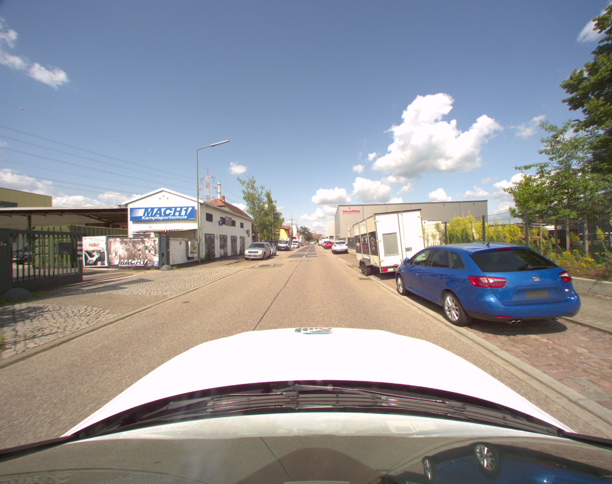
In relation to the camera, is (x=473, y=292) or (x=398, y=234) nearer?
(x=473, y=292)

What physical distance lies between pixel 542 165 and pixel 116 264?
72.5ft

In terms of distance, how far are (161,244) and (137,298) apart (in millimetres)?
7340

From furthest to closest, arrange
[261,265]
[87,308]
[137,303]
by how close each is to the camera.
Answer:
[261,265] → [137,303] → [87,308]

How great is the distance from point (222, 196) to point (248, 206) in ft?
22.7

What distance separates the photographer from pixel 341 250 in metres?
28.3

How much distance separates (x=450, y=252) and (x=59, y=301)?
10111 millimetres

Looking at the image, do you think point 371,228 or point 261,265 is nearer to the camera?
point 371,228

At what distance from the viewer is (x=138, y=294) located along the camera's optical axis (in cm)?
752

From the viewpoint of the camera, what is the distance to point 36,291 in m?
7.38

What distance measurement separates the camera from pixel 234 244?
2471 cm

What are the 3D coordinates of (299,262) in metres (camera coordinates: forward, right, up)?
(17.91, -0.86, -1.68)

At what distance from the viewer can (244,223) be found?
28.9 meters

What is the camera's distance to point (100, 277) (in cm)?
1109

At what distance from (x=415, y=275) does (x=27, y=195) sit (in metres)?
61.3

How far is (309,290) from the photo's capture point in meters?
7.46

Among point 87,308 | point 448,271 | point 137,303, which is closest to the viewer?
point 448,271

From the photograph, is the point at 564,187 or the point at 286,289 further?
the point at 564,187

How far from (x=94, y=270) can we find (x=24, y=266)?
7.86 m

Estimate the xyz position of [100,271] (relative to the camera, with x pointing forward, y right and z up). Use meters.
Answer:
(13.22, -12.10, -1.75)

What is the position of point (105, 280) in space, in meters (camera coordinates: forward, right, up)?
(9.62, -8.62, -1.67)

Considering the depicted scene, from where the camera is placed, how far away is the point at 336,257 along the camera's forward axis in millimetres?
23766

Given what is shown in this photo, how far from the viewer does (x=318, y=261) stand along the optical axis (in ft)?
62.3
